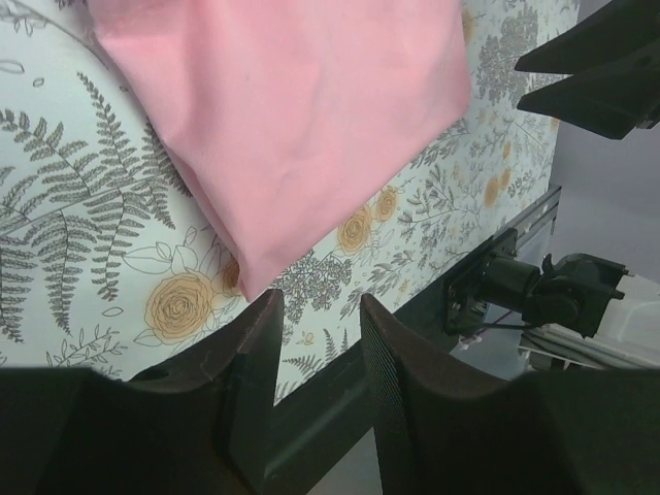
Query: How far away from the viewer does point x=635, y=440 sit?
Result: about 3.0 cm
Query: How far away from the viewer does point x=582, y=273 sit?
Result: about 43.9 cm
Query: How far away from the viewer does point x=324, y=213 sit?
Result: about 25.2 cm
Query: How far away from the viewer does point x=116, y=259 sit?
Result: about 18.9 cm
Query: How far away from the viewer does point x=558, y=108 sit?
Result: about 30.5 cm
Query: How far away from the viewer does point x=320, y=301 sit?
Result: about 30.7 cm
